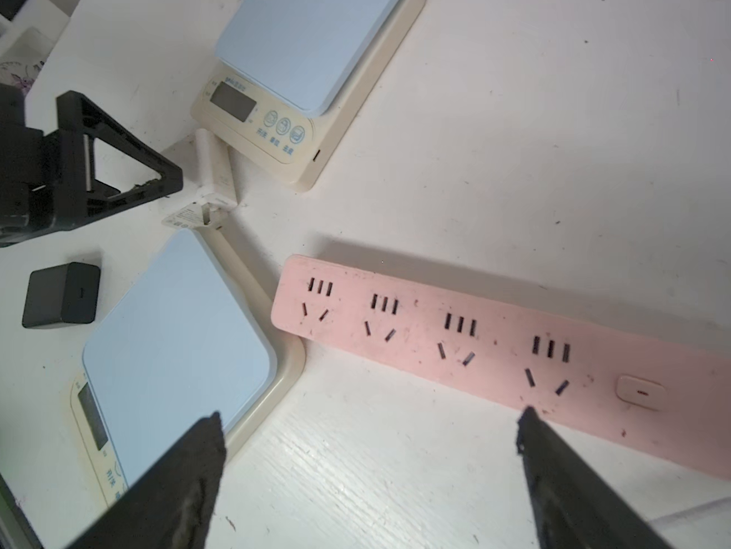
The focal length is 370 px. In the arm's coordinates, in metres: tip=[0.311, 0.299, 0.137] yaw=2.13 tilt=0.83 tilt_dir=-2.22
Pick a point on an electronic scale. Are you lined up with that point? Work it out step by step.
Electronic scale: at (311, 39)
Spot straight below the gripper: (447, 393)
Gap right in the image ~ -0.079 m
Gap up in the image ~ 0.219 m
Image right, in the arm's axes = (cos(yaw), sin(yaw)) = (cos(2.13), sin(2.13)) = (-0.531, 0.848)
Image up, in the arm's axes = (-sin(yaw), cos(yaw)) = (-0.848, -0.531)
Move = gap right * image right + gap up * image up = -0.079 * (-0.531, 0.848) + 0.219 * (-0.848, -0.531) = (-0.144, -0.183) m
New position = tip + move = (0.311, 0.299) + (-0.144, -0.183) = (0.167, 0.116) m
Length of the move = sqrt((-0.144)**2 + (-0.183)**2) = 0.233 m
Lined up (within 0.02 m)? 0.233 >= 0.02, so no
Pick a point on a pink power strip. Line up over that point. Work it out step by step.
Pink power strip: at (647, 393)
Spot straight below the gripper: (447, 393)
Gap right in the image ~ 0.088 m
Gap up in the image ~ 0.007 m
Image right, in the arm's axes = (cos(yaw), sin(yaw)) = (cos(2.13), sin(2.13)) = (-0.531, 0.848)
Image up, in the arm's axes = (-sin(yaw), cos(yaw)) = (-0.848, -0.531)
Move = gap right * image right + gap up * image up = 0.088 * (-0.531, 0.848) + 0.007 * (-0.848, -0.531) = (-0.053, 0.071) m
New position = tip + move = (0.311, 0.299) + (-0.053, 0.071) = (0.258, 0.370) m
Length of the move = sqrt((-0.053)**2 + 0.071**2) = 0.089 m
Lined up already (within 0.02 m)? 0.089 >= 0.02, so no
